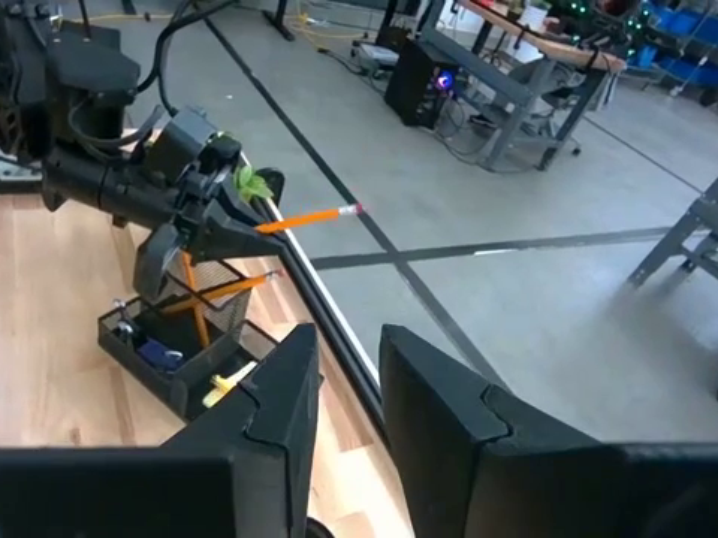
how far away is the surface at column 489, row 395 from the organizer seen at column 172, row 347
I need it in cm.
45.9cm
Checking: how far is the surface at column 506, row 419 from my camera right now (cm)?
6.8cm
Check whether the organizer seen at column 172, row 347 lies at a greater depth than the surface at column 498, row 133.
No
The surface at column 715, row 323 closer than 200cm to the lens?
No
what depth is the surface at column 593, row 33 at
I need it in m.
3.112m
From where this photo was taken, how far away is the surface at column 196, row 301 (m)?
0.469m
